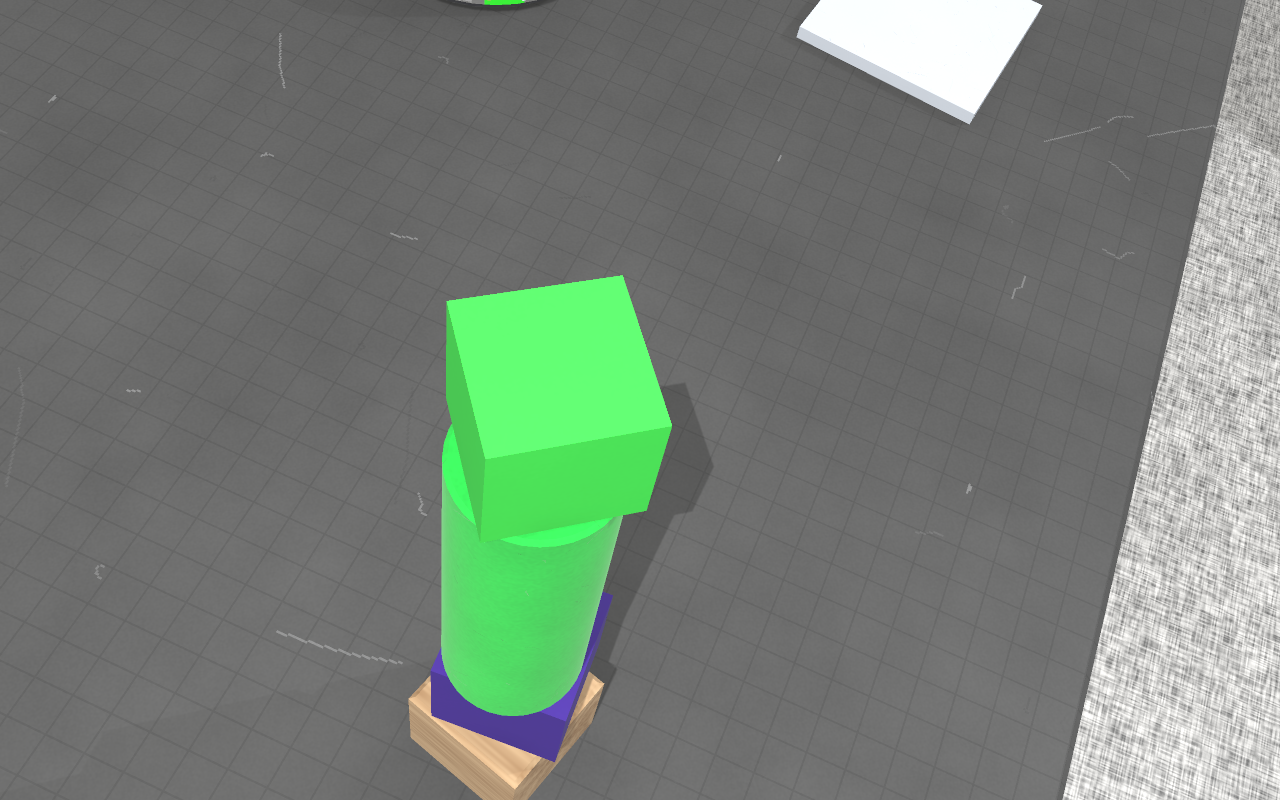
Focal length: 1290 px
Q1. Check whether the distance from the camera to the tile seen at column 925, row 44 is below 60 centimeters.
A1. yes

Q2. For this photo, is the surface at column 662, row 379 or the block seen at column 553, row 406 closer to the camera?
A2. block seen at column 553, row 406

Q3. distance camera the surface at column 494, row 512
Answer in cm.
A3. 17.9

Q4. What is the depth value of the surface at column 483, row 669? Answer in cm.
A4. 23.6

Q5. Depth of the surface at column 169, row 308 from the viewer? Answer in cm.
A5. 36.4

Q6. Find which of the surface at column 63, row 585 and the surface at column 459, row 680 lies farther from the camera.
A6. surface at column 63, row 585

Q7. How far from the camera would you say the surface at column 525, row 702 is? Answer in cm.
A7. 24.9

